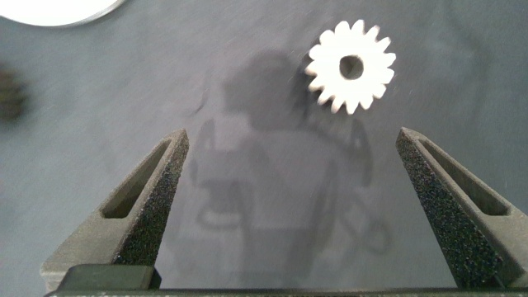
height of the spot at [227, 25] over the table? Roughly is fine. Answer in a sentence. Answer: The spot at [227, 25] is 0 inches above the table.
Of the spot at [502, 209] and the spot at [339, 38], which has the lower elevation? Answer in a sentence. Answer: Of the spot at [502, 209] and the spot at [339, 38], the spot at [339, 38] is lower.
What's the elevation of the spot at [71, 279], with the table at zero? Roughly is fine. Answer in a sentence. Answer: Relative to the table, the height of the spot at [71, 279] is 6 inches.
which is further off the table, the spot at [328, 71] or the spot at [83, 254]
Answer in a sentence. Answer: Of the spot at [328, 71] and the spot at [83, 254], the spot at [83, 254] is higher.
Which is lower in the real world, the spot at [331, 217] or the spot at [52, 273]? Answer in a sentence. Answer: The one that's lower is the spot at [331, 217].
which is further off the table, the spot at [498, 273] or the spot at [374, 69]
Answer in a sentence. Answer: Of the spot at [498, 273] and the spot at [374, 69], the spot at [498, 273] is higher.
